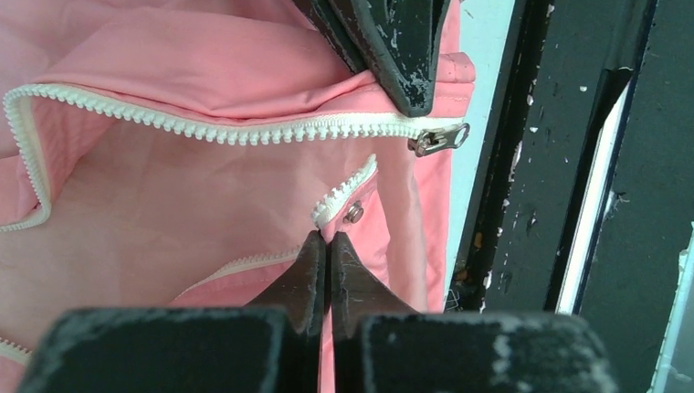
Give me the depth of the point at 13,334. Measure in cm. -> 21.8
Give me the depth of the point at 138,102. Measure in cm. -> 12.4
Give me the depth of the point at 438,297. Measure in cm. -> 23.5
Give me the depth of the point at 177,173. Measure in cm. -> 22.3
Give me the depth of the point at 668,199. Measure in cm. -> 24.3
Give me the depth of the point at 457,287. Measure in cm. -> 24.8
